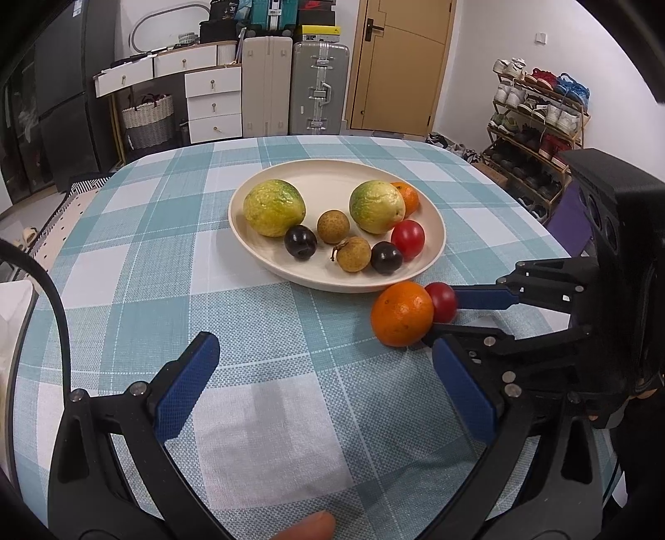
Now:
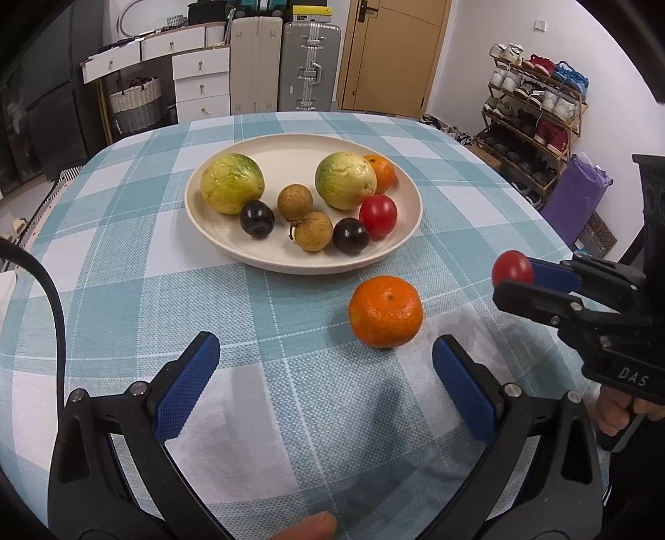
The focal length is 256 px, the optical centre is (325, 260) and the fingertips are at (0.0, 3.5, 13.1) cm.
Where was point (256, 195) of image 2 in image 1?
[299, 220]
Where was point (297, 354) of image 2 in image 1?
[346, 363]
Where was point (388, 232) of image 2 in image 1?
[417, 254]
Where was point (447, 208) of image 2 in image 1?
[464, 230]
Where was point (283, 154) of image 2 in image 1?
[315, 180]
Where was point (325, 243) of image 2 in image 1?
[365, 265]
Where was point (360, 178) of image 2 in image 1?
[393, 206]
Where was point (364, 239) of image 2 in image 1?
[398, 260]
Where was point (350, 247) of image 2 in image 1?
[385, 268]
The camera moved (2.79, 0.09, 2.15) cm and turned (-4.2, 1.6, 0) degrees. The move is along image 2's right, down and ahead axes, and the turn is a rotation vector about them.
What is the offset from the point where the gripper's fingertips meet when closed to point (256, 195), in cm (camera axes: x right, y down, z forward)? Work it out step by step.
In image 1: (299, 220)
Lens distortion: too large to triangulate
Depth by eye ~ 20.6 cm
Right of the camera ~ -5.8 cm
Down from the camera ~ -5.5 cm
Offset = (right, down, depth) - fingertips = (-5.8, -5.5, 20.6) - (0.0, 3.5, 13.1) = (-5.8, -9.0, 7.5) cm
Between the fingers? no
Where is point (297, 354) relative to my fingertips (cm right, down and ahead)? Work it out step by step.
In image 1: (346, 363)
Lens distortion: too large to triangulate
Depth by eye ~ 15.4 cm
Right of the camera ~ -1.8 cm
Down from the camera ~ 6.0 cm
Offset = (right, down, depth) - fingertips = (-1.8, 6.0, 15.4) - (0.0, 3.5, 13.1) = (-1.8, 2.5, 2.3) cm
Between the fingers? no
